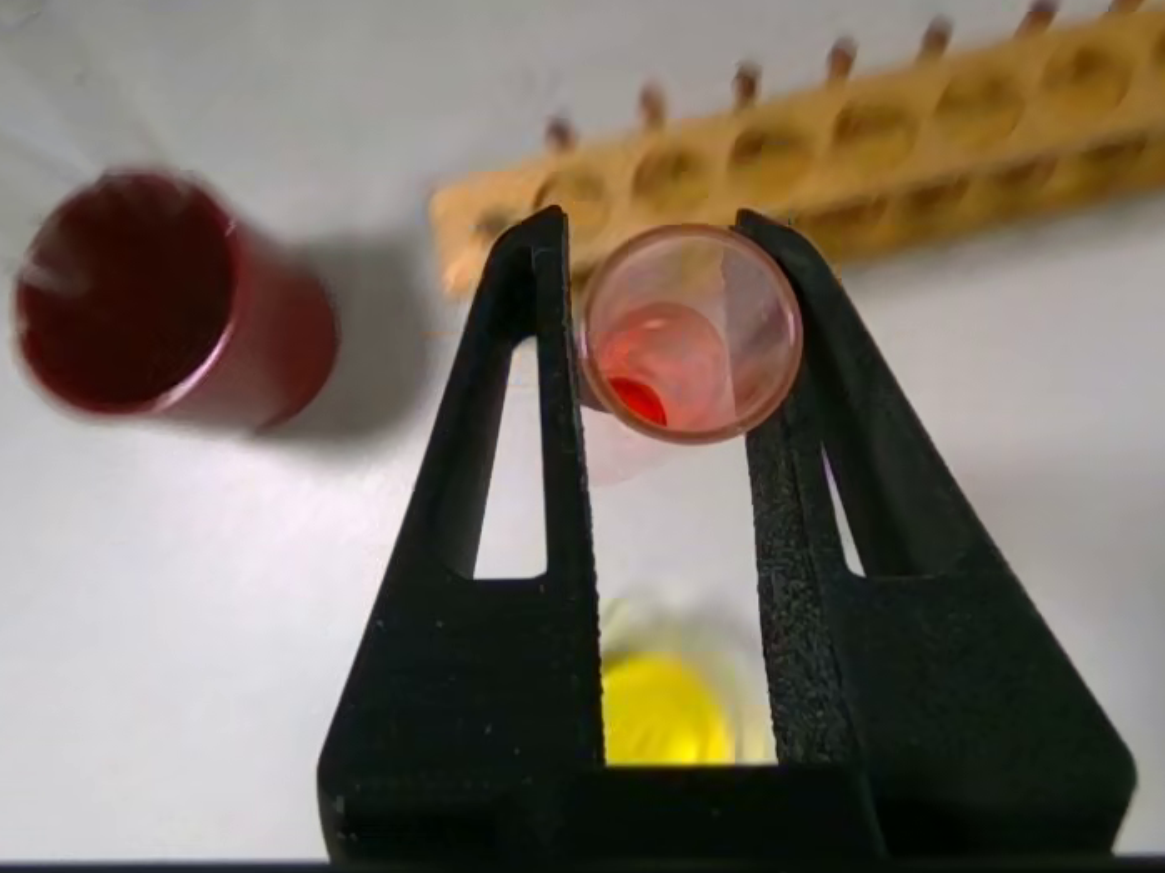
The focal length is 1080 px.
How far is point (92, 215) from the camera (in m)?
0.36
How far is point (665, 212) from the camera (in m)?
0.32
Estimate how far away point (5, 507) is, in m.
0.43
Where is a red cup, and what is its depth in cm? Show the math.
Position in the image: (179, 322)
Edges: (18, 283), (332, 310)
Span in pixels = √((332 - 18)² + (310 - 283)²) = 315 px
True span ≈ 10.5 cm
Distance = focal length × true span / span in pixels = 1080 × 10.5 / 315 = 36.0 cm
